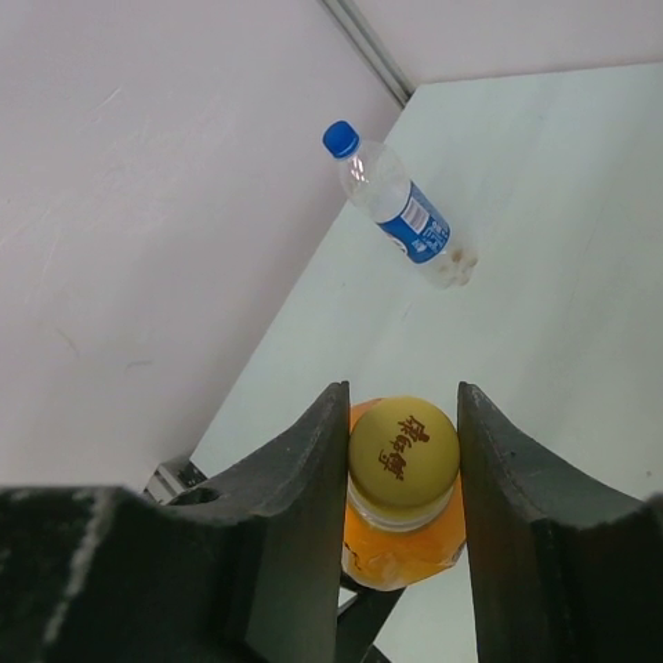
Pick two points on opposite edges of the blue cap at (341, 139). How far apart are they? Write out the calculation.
Actual span: about 3.0 cm
Edges: (329, 127), (352, 151)
Apparent span = sqrt((352 - 329)^2 + (151 - 127)^2) = 33 px
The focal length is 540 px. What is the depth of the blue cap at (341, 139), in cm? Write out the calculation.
Distance = focal length * actual span / apparent span = 540 * 3.0 / 33 = 49.1 cm
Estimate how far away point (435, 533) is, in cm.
16.4
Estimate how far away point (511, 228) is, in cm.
64.0
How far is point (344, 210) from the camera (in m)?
0.862
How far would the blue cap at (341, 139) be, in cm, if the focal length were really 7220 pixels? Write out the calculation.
Distance = focal length * actual span / apparent span = 7220 * 3.0 / 33 = 656.4 cm
